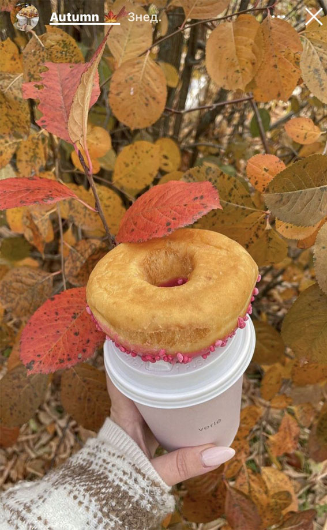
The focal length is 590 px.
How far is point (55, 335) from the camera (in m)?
0.38
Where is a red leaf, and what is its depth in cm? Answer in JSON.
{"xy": [166, 209], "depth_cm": 33.6}
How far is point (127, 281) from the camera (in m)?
0.33
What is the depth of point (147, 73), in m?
0.42
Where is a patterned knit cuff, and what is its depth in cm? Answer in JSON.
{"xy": [130, 450], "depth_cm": 40.2}
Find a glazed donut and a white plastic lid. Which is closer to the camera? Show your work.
Glazed donut: at (173, 294), depth ≈ 31.6 cm
White plastic lid: at (179, 375), depth ≈ 34.8 cm
Comparison: 31.6 < 34.8
Closer: glazed donut
